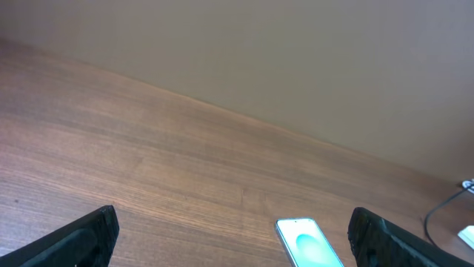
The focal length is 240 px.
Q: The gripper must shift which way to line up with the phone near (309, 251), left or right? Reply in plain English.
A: To center on the phone near (309, 251), the arm must translate right.
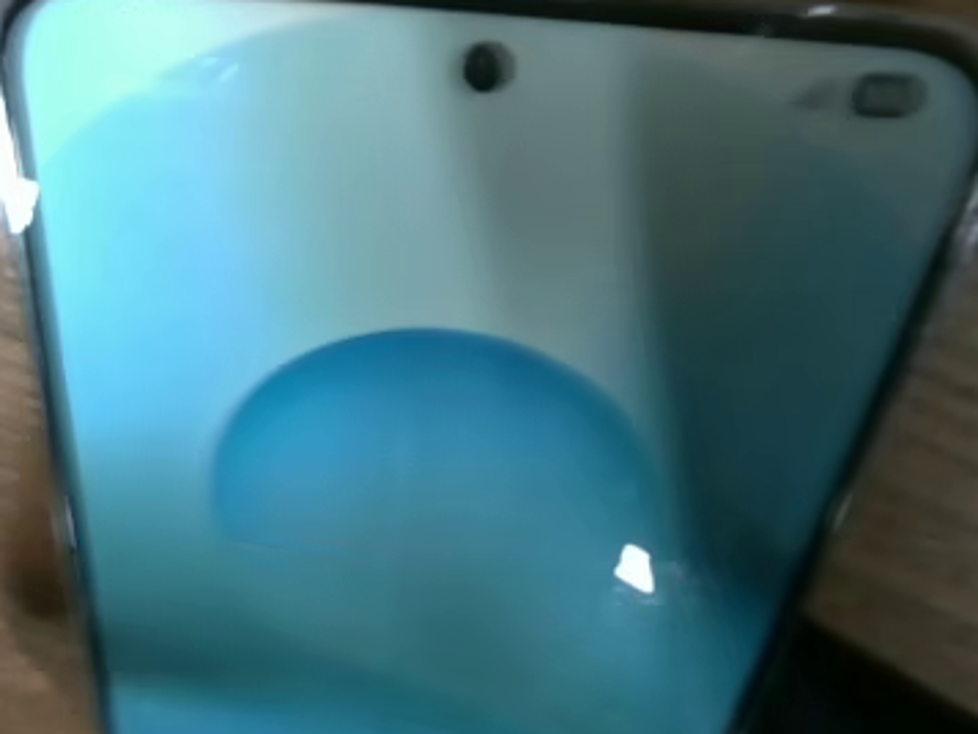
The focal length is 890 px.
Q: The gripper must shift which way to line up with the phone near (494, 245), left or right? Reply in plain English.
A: To center on the phone near (494, 245), the arm must translate right.
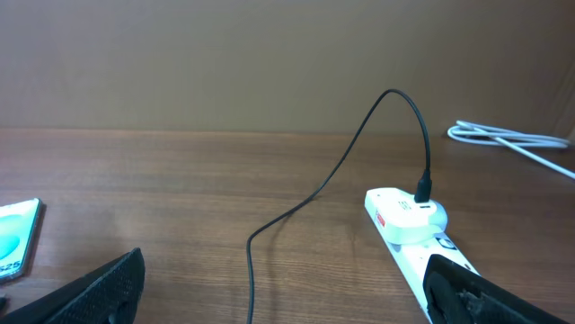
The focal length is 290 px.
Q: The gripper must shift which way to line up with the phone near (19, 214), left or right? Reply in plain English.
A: To center on the phone near (19, 214), the arm must translate left.
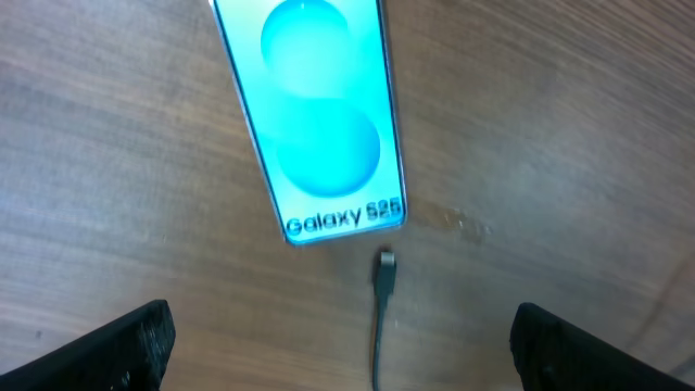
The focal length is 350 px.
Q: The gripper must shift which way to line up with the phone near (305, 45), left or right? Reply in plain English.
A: To center on the phone near (305, 45), the arm must translate left.
